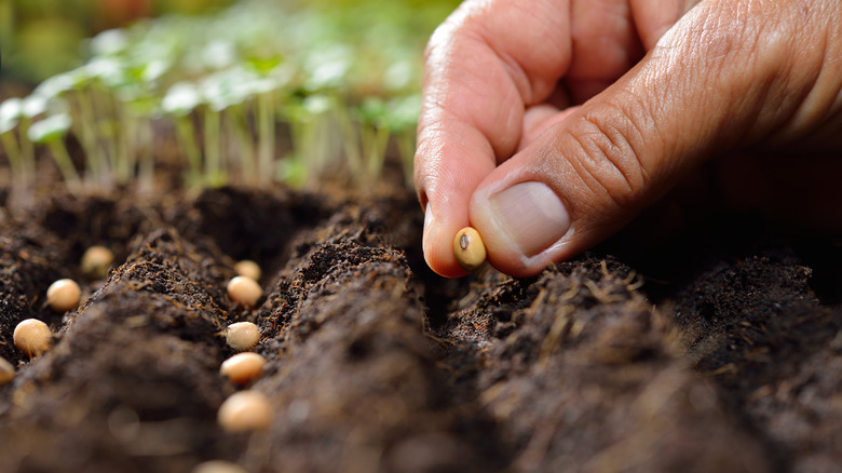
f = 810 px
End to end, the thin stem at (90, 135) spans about 35 millimetres.
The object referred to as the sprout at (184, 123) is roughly 32 millimetres long.
